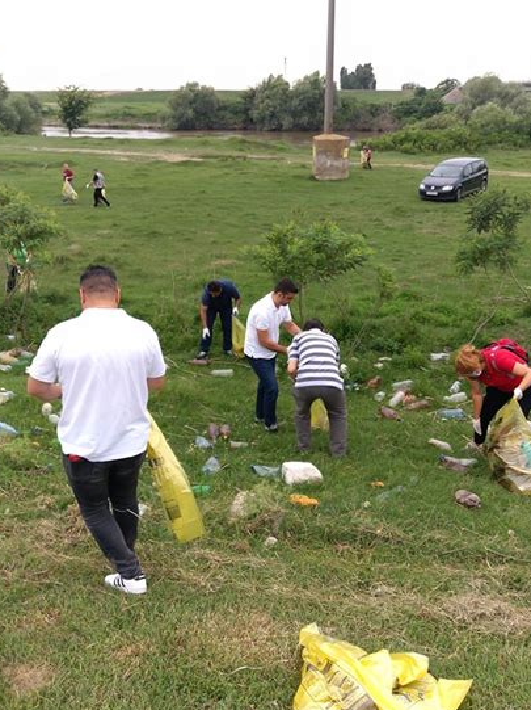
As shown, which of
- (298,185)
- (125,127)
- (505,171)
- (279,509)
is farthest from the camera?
(125,127)

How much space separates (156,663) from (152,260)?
11.3 m

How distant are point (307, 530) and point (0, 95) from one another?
57.6m

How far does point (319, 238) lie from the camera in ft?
26.3

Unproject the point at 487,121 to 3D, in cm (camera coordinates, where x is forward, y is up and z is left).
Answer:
(4232, 1487, -1412)

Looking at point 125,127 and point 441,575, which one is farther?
point 125,127

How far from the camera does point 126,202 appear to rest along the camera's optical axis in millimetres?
20156

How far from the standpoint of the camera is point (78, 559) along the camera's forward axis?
3946 millimetres

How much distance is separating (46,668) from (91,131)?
72034 millimetres

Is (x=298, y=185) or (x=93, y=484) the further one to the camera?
(x=298, y=185)

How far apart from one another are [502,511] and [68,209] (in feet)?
55.0

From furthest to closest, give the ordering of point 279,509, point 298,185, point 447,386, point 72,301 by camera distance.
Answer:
point 298,185
point 72,301
point 447,386
point 279,509

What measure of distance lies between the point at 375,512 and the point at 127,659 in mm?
2183

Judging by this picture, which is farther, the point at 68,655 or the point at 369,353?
the point at 369,353

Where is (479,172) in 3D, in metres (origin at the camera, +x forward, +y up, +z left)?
(22.39, 6.13, -7.18)

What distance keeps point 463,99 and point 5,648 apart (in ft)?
197

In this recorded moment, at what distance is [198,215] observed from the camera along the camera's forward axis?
18.2 m

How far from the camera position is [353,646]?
3.04 m

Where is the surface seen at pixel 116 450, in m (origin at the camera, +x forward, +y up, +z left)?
(3.34, -0.47, 0.74)

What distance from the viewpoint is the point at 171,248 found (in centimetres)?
1469

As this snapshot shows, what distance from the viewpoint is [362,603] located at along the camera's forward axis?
357 centimetres

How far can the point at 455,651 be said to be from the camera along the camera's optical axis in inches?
124

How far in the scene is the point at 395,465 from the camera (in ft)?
19.0
